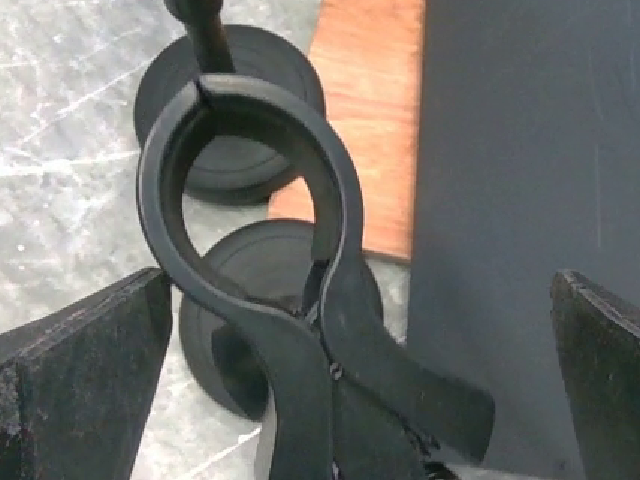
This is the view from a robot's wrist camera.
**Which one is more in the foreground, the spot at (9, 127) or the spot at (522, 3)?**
spot at (522, 3)

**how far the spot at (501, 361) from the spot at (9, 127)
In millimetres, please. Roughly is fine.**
295

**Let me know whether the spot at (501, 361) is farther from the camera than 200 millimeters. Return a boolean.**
True

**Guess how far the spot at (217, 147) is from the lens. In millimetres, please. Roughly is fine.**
371

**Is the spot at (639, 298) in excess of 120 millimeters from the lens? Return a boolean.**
True

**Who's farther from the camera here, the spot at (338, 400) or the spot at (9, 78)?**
spot at (9, 78)

